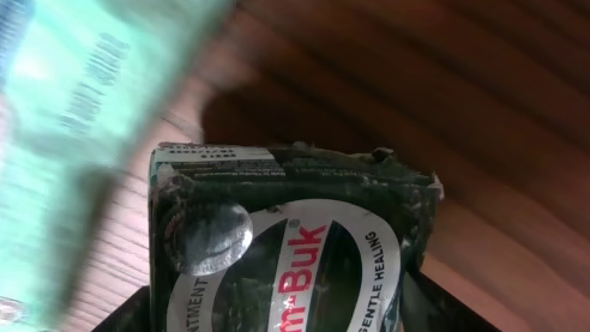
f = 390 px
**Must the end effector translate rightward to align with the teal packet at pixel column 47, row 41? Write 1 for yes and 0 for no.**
0

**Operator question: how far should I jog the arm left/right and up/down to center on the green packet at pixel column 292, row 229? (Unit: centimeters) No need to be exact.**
right by 0; up by 3

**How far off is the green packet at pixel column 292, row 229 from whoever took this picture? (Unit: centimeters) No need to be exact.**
8

